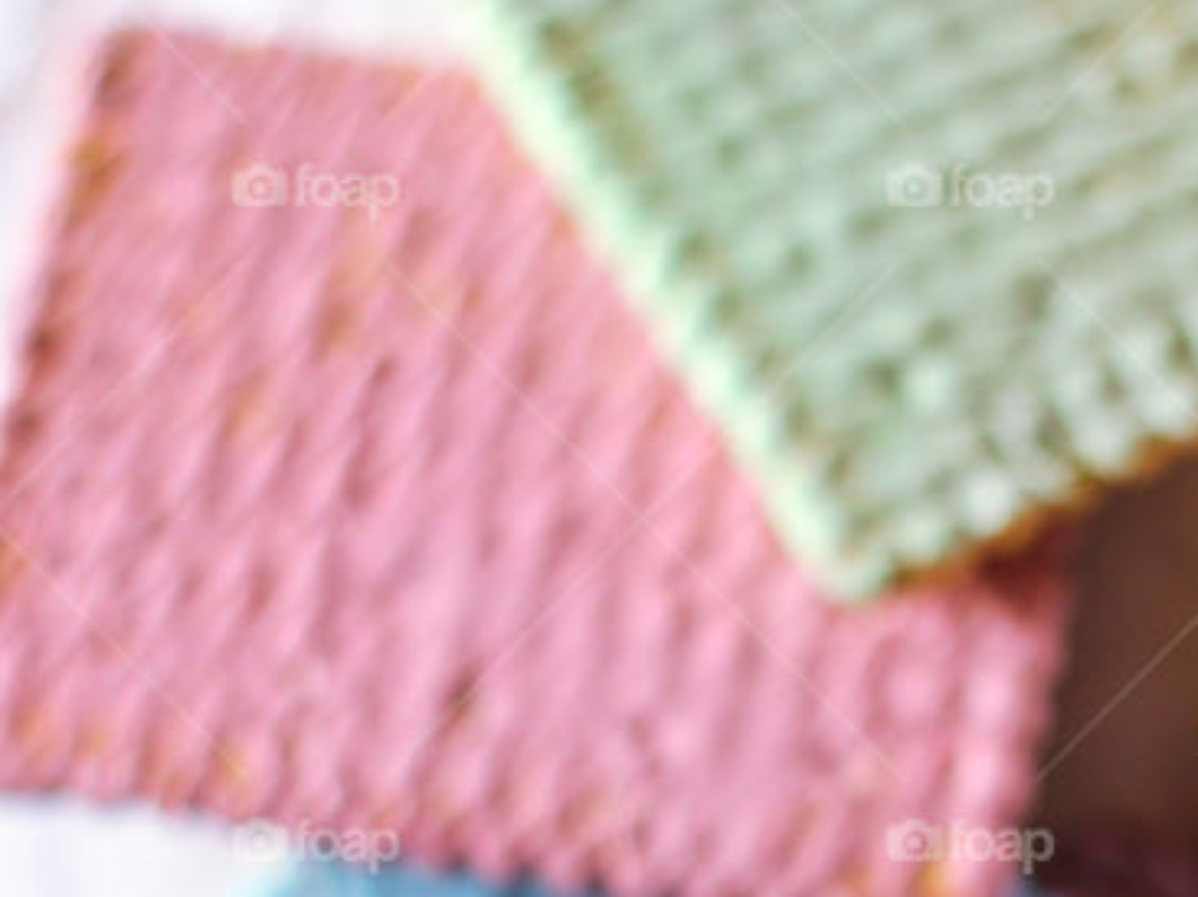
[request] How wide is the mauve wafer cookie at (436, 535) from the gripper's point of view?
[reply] 4 cm.
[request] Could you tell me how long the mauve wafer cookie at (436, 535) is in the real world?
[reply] 7 cm.
